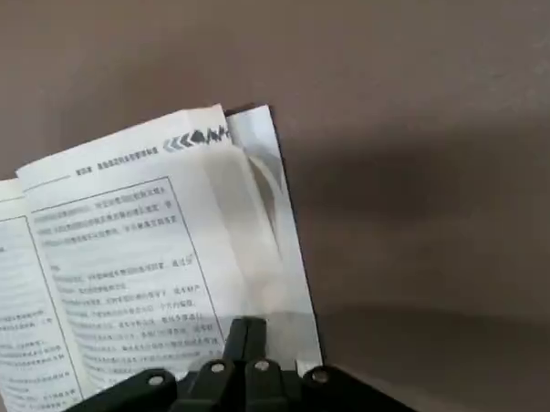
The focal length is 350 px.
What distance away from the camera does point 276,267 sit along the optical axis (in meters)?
0.144

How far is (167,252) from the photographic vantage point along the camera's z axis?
0.516 ft

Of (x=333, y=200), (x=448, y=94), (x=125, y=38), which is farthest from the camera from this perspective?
(x=125, y=38)

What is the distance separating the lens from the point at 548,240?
0.338 feet

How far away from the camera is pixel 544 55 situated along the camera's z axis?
0.095m

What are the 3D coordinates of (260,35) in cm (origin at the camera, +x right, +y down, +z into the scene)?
(-0.6, -6.5, 13.4)

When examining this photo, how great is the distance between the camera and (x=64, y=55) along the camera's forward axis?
195 mm

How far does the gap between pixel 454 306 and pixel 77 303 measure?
7.24 inches

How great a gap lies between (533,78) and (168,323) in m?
0.166

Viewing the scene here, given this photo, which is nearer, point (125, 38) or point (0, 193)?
point (125, 38)

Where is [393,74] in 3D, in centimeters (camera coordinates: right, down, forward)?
(3.8, -4.2, 11.4)

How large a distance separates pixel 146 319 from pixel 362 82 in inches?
5.64

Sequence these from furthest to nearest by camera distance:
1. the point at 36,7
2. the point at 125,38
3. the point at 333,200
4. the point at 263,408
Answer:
the point at 36,7 > the point at 125,38 > the point at 333,200 > the point at 263,408

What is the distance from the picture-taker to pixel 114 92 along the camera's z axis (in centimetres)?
18.1

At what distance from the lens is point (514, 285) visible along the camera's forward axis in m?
0.110

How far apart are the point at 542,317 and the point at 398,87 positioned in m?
0.084

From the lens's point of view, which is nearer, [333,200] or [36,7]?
[333,200]

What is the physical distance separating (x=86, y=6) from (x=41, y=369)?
22.5 cm

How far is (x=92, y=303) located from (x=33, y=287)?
0.220 feet

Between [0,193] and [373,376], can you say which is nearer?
[373,376]

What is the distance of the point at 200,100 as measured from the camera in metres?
0.154

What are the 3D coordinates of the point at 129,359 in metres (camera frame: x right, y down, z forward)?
(-0.076, 0.080, 0.181)

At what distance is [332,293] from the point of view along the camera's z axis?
0.468ft
